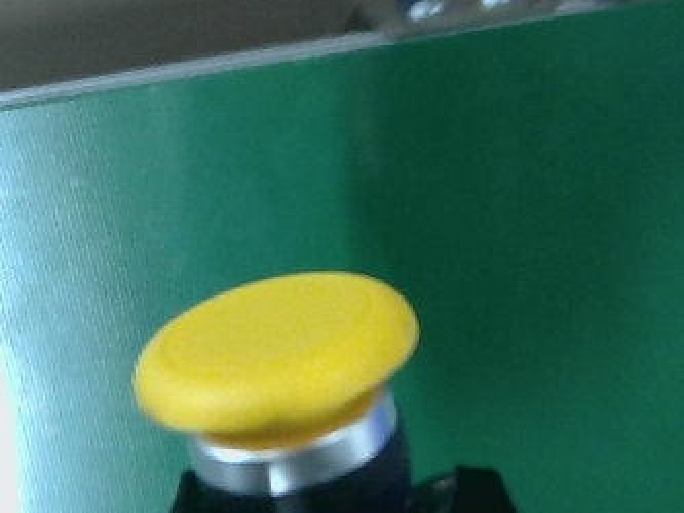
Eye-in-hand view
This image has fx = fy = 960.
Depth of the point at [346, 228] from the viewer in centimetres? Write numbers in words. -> Twenty centimetres.
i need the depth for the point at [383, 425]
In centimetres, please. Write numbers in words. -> Fifteen centimetres.
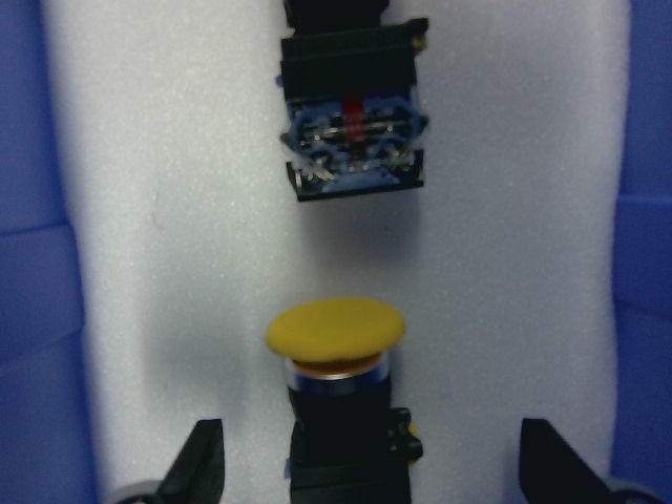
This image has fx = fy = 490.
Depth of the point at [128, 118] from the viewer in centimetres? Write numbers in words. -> Fifteen centimetres.
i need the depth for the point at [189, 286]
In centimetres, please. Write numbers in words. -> Fifteen centimetres.
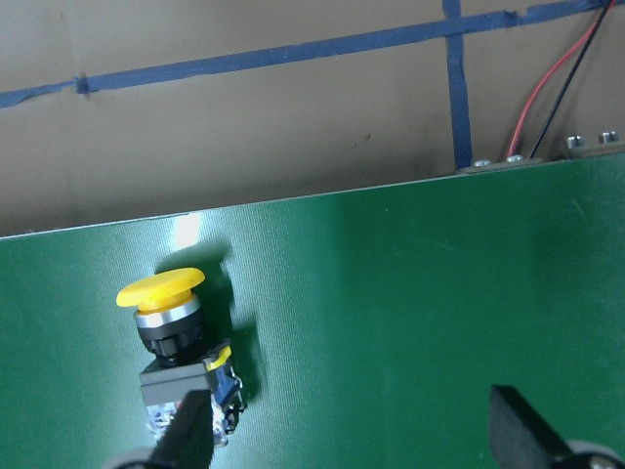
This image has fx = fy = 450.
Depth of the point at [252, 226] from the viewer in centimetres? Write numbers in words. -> Twenty-two centimetres.
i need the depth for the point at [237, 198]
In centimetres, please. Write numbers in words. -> Twenty-nine centimetres.
